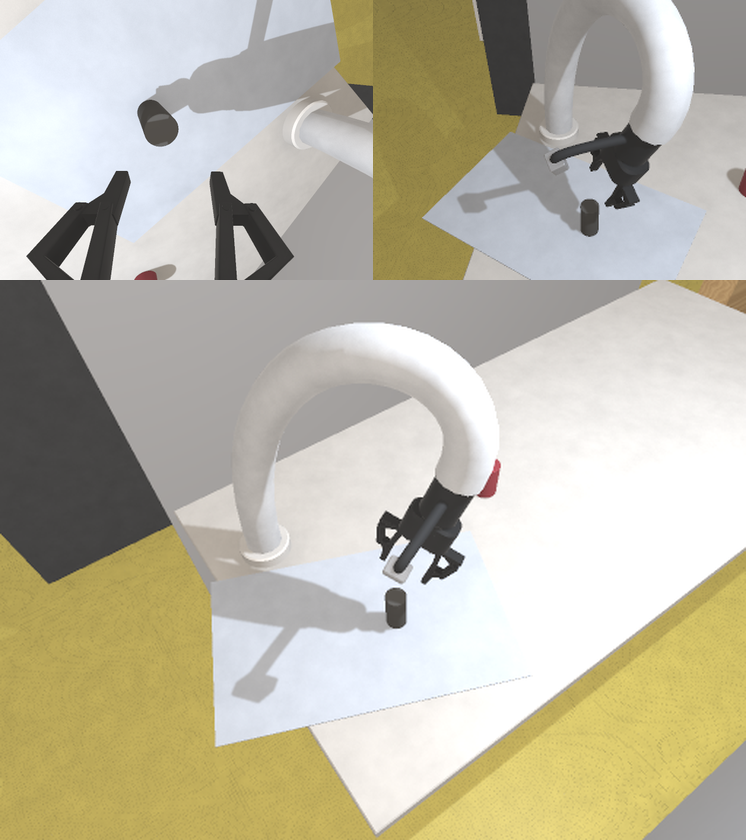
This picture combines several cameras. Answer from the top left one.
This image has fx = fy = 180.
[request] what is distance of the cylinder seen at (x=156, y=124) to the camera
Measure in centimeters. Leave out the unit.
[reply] 16.4
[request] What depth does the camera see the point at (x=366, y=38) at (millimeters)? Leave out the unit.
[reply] 1529
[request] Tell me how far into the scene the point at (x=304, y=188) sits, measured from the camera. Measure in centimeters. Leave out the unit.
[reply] 41.4
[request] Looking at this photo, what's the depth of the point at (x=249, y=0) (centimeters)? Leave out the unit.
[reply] 21.6
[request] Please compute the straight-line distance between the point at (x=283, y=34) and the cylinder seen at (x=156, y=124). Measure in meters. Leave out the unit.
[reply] 0.223
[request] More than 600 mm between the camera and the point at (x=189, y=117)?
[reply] No.
